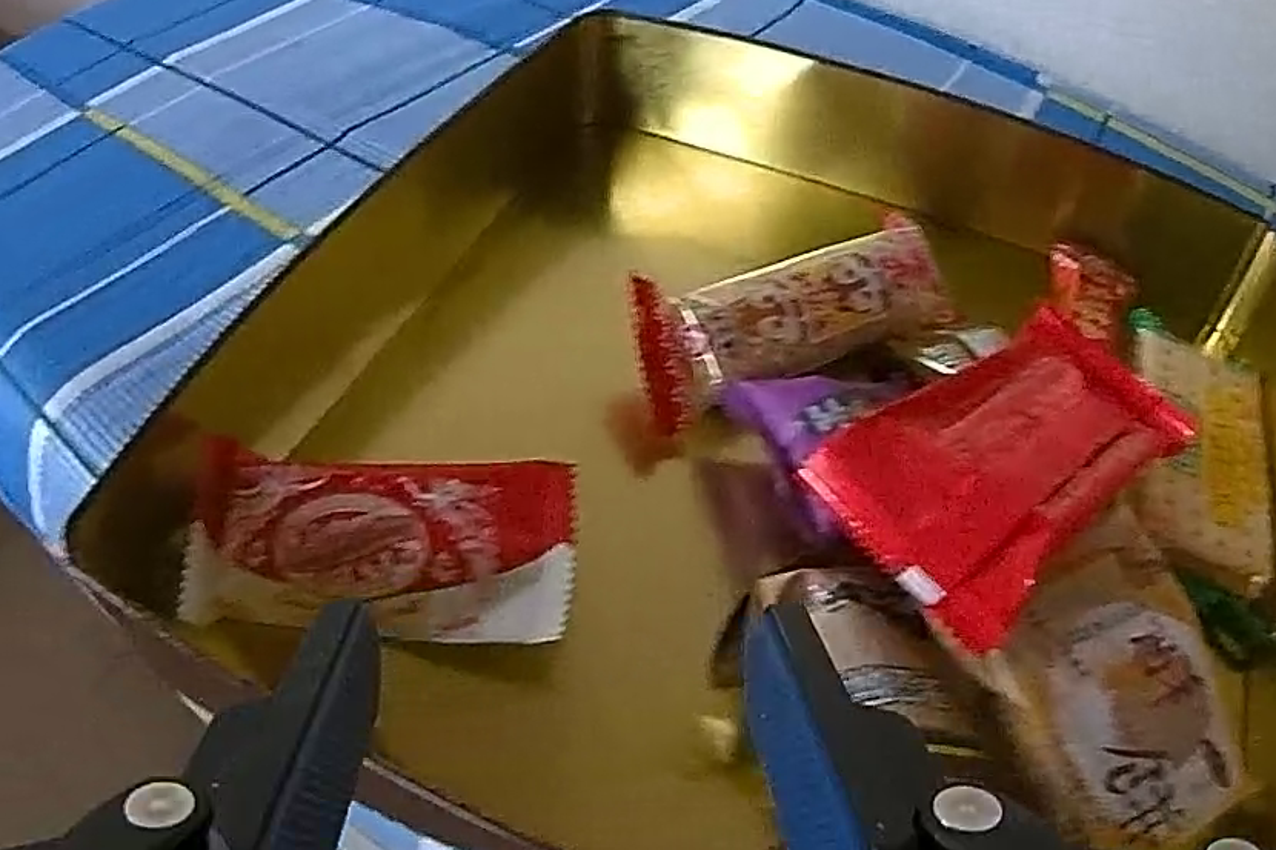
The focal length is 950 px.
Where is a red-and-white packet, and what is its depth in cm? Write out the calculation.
Location: (451, 552)
Edges: (190, 528), (573, 558)
Size in pixels = sqrt((573 - 190)**2 + (558 - 528)**2) = 384 px
True size ~ 9.0 cm
Distance from the camera = focal length * true size / size in pixels = 950 * 9.0 / 384 = 22.3 cm
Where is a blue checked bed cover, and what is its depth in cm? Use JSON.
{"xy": [57, 226], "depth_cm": 32.7}
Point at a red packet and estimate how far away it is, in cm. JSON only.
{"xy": [963, 483], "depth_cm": 20.0}
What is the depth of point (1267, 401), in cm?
24.2
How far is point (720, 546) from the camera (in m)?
0.238
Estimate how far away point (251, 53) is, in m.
0.427
